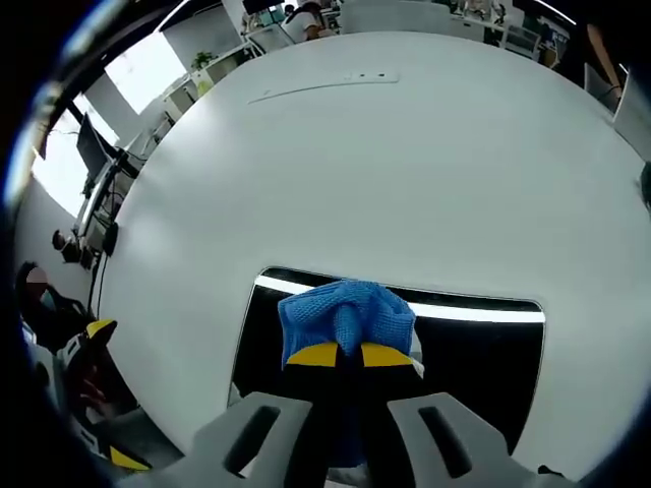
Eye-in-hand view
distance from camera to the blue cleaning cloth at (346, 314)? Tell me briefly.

Roughly 108 mm.

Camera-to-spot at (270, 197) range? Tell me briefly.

The depth is 206 mm.

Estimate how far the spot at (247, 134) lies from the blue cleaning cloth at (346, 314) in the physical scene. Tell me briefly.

Just about 305 mm.

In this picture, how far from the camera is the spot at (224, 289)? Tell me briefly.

Looks like 176 mm.

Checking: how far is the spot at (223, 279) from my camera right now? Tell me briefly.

It's 181 mm away.

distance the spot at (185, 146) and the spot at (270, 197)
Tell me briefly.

Roughly 349 mm in a straight line.

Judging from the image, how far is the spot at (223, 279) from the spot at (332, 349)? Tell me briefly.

Close to 136 mm.

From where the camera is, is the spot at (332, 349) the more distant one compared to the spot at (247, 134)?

No.

